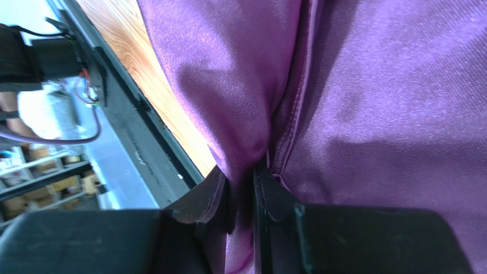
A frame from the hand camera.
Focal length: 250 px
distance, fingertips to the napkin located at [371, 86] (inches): 3
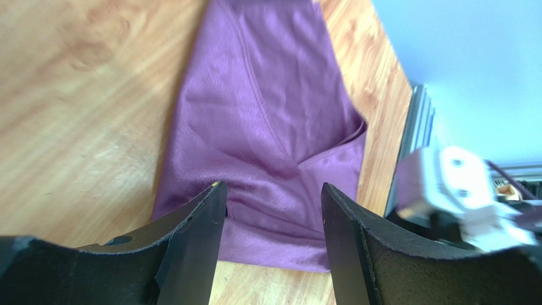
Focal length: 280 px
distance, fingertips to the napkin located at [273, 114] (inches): 5
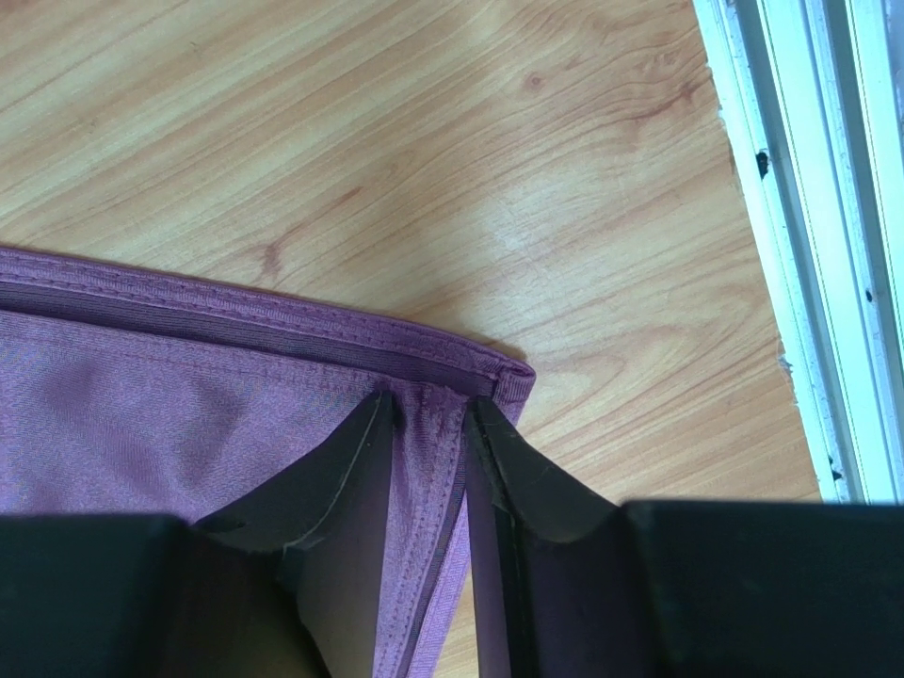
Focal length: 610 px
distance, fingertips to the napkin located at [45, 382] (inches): 4
